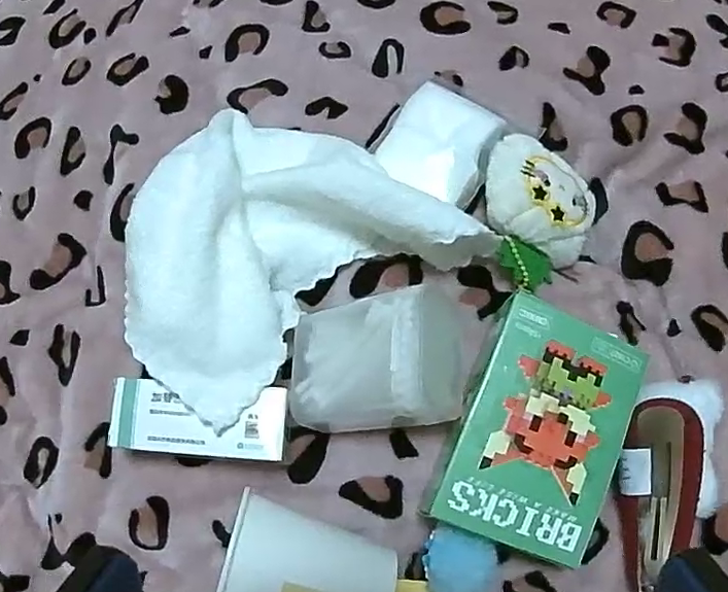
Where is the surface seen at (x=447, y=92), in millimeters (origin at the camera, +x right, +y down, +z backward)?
(48, -123, -364)

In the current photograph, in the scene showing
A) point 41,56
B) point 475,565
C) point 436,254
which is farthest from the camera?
point 41,56

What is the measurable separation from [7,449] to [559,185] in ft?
1.149

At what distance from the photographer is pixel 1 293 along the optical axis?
14.34 inches

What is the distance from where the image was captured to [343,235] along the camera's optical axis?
13.62 inches

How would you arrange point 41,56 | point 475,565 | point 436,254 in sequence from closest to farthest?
point 475,565 → point 436,254 → point 41,56

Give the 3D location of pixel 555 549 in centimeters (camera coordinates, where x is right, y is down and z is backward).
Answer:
(8.7, 11.4, -26.1)

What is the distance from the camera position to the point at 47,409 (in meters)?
0.332

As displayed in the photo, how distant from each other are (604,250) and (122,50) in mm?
360

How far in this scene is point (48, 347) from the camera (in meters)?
0.347

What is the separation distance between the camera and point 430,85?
368 mm

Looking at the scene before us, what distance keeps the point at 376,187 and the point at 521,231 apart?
79mm

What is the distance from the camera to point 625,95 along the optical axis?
0.380 metres

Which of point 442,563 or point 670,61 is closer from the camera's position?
point 442,563

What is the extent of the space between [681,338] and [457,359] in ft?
0.437

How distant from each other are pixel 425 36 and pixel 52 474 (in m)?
0.362

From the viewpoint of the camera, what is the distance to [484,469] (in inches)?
10.62

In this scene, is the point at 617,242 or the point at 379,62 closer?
the point at 617,242

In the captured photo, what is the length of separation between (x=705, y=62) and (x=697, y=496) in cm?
30.7

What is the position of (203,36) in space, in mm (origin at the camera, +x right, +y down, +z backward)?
(-115, -186, -416)

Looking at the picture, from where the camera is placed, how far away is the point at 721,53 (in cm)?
39.2

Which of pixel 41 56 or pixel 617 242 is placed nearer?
pixel 617 242

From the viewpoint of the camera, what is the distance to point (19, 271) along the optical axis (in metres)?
0.370
